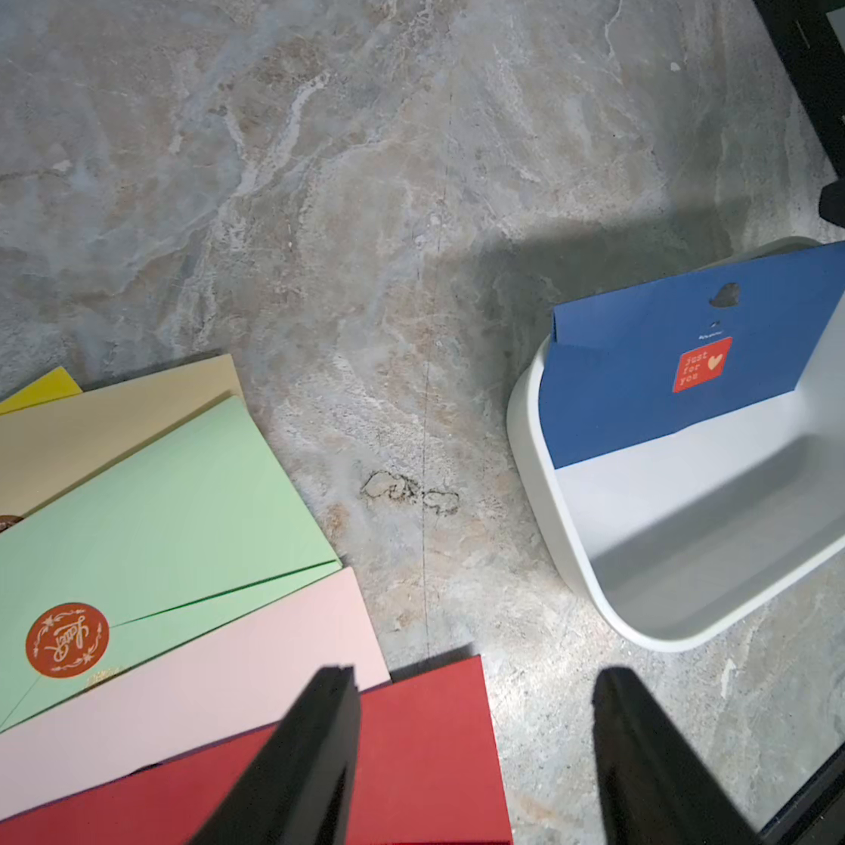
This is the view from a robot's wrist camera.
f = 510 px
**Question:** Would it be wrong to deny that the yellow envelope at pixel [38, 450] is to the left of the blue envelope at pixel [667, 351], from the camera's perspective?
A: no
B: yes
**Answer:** B

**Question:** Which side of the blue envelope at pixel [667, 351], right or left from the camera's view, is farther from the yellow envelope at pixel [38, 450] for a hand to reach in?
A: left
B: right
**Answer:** B

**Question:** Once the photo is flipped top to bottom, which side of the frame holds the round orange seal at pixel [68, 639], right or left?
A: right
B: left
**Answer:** B

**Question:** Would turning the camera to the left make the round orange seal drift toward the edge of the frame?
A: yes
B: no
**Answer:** B

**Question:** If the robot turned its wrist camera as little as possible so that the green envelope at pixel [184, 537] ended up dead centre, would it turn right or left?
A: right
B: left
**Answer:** B

